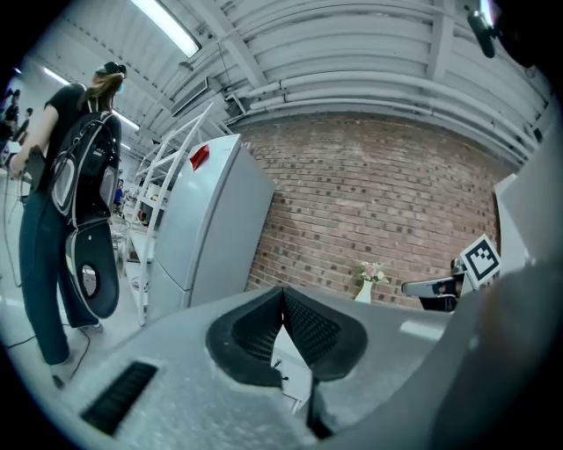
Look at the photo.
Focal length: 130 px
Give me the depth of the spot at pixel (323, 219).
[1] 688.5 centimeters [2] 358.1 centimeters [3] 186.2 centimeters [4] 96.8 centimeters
[4]
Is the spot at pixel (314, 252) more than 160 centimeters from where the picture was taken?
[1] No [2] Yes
[1]
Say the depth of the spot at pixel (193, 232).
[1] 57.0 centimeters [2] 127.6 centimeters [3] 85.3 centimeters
[1]
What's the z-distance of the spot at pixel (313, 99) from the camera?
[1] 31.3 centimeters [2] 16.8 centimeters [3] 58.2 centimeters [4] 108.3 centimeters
[4]
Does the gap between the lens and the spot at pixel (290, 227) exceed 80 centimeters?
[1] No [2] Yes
[2]
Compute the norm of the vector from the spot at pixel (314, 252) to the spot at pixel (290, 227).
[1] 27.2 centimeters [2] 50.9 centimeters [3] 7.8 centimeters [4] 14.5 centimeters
[1]
